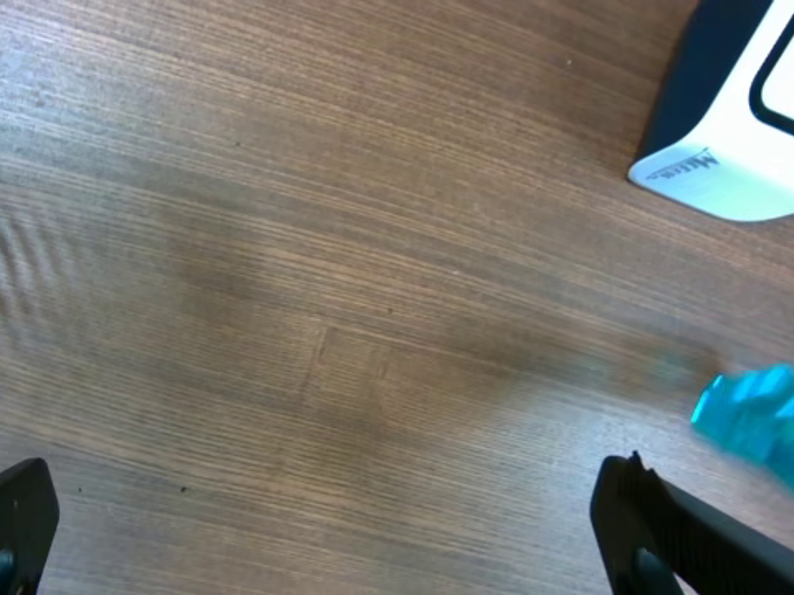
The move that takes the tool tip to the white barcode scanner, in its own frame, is 196 mm right, 24 mm up and 181 mm forward.
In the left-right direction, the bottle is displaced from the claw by 222 mm right.
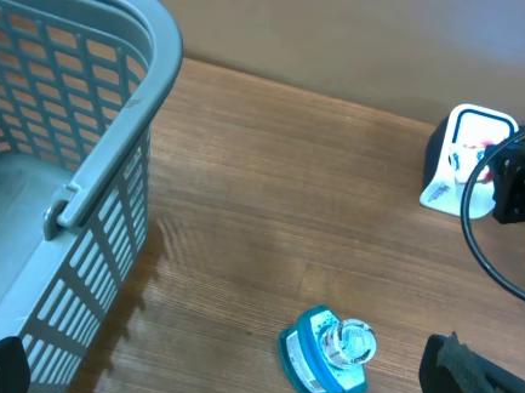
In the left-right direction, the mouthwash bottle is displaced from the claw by 78 mm right.
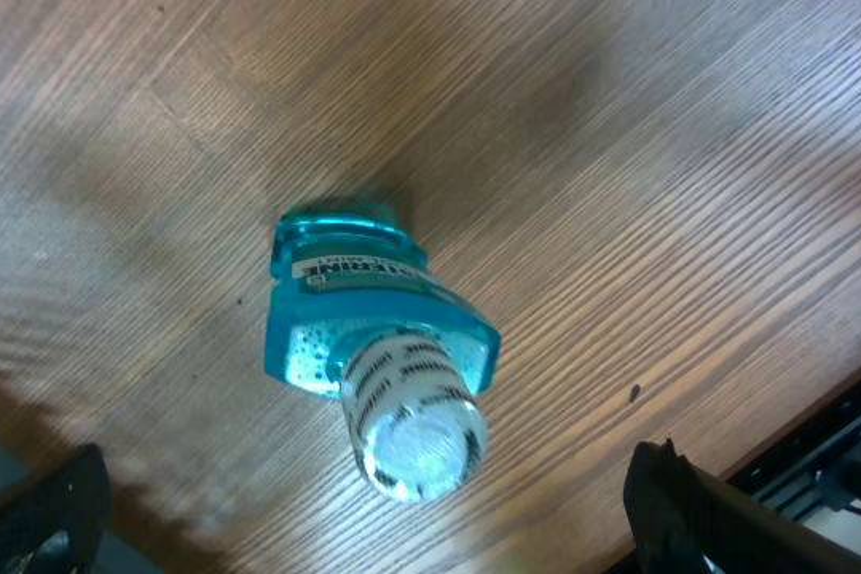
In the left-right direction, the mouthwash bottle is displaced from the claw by 4 mm right.
